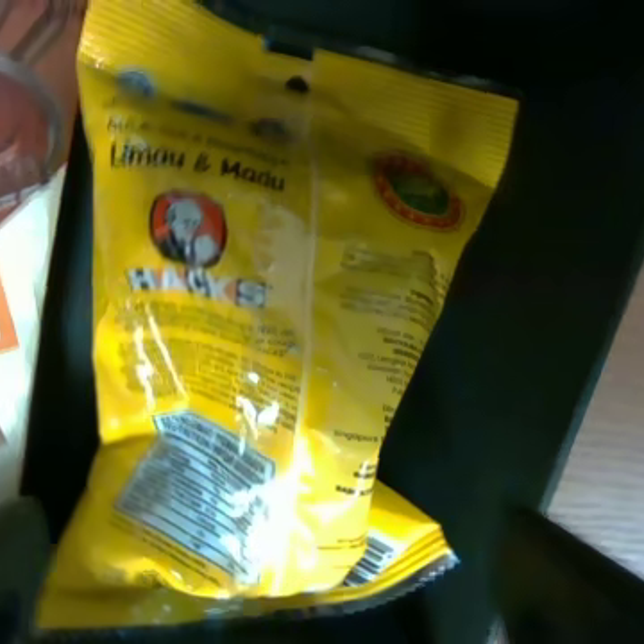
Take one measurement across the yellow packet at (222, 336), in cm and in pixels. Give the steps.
Actual span ≈ 12.5 cm
Edge pixels: (148, 585), (304, 62)
Apparent span = √((304 - 148)² + (585 - 62)²) = 546 px
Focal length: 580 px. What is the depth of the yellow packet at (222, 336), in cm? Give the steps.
Depth = focal length · actual span / apparent span = 580 · 12.5 / 546 = 13.3 cm
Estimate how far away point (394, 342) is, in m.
0.132
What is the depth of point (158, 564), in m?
0.126
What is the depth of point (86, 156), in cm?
14.4
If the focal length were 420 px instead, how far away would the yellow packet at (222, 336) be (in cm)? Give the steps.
Depth = focal length · actual span / apparent span = 420 · 12.5 / 546 = 9.6 cm
